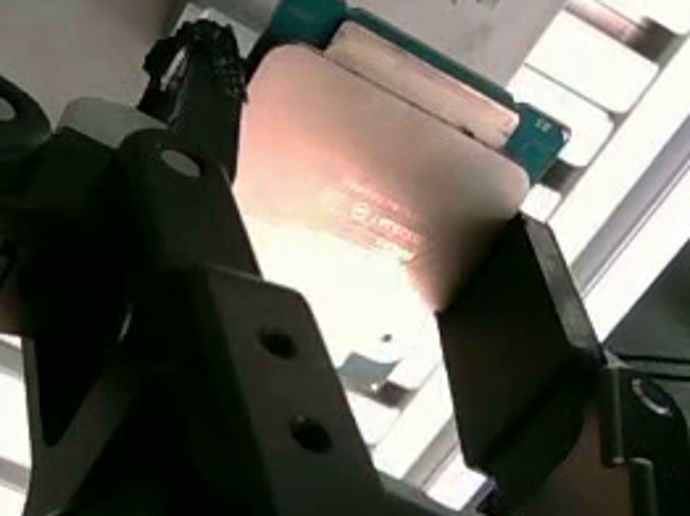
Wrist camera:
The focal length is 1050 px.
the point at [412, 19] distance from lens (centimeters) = 24
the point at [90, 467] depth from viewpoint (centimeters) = 10
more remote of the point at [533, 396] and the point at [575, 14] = point at [575, 14]
